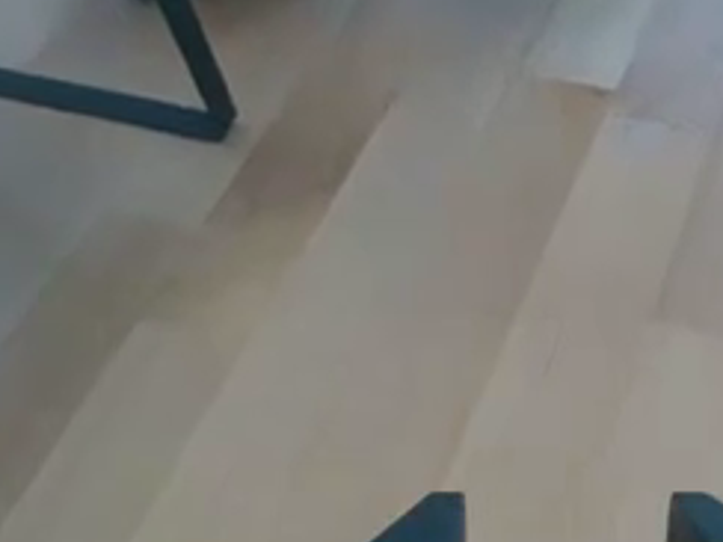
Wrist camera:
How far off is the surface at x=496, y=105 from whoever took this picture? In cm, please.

42.5 centimetres

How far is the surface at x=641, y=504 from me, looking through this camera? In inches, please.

11.6 inches

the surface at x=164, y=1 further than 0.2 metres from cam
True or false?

True

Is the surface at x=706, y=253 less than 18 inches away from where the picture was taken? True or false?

True

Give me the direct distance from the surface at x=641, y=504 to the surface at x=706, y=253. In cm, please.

10.8 centimetres

